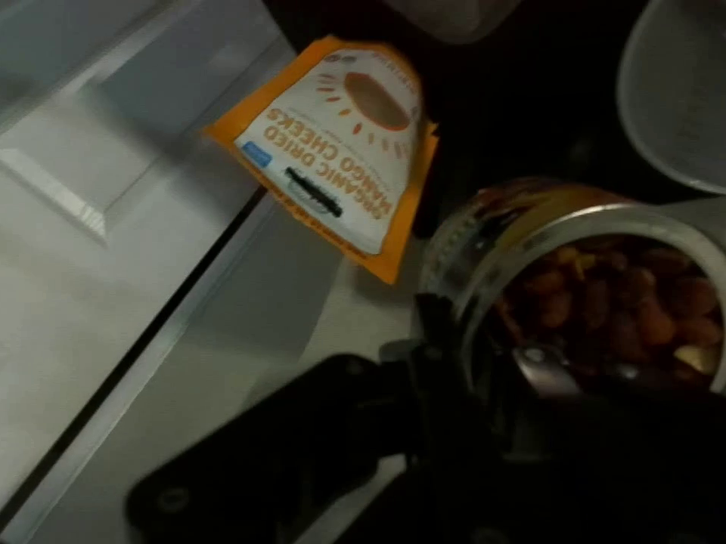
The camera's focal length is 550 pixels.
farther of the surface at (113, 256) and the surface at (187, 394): surface at (113, 256)
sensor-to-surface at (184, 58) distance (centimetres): 102.3
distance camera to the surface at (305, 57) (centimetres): 42.9
